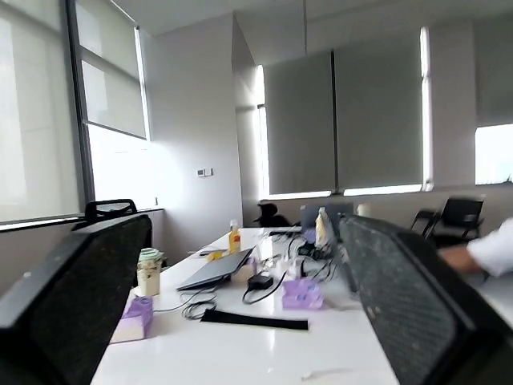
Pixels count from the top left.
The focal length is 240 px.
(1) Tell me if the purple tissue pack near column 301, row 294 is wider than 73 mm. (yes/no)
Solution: yes
